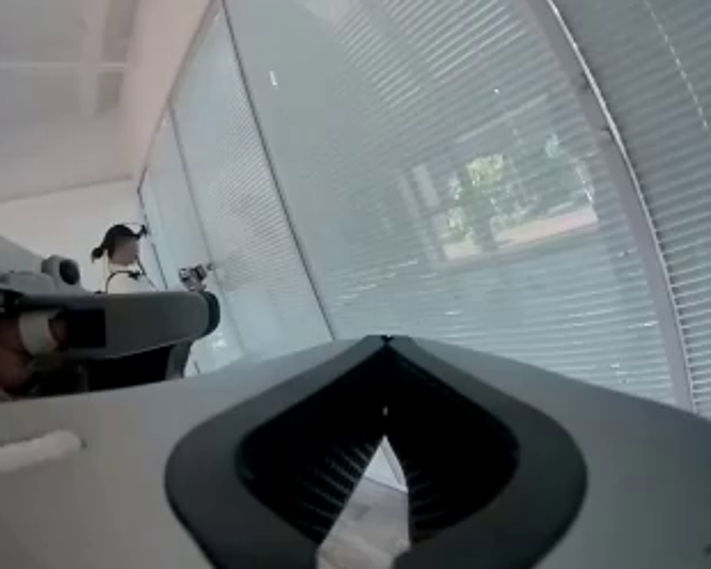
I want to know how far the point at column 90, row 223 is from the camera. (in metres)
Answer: The camera is separated from the point at column 90, row 223 by 3.17 meters.
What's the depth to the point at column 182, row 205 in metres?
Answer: The depth of the point at column 182, row 205 is 2.27 meters.
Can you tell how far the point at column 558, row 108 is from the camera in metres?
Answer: The point at column 558, row 108 is at a depth of 0.53 meters.
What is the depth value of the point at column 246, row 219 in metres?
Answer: Measured from the camera, the point at column 246, row 219 is 1.59 meters away.
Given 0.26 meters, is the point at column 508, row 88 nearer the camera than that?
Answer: No
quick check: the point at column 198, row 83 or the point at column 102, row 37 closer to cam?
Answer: Out of the point at column 198, row 83 and the point at column 102, row 37, closest to the camera is the point at column 198, row 83.
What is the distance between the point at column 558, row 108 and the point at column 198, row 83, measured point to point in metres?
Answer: The distance separating the point at column 558, row 108 and the point at column 198, row 83 is roughly 1.77 meters.
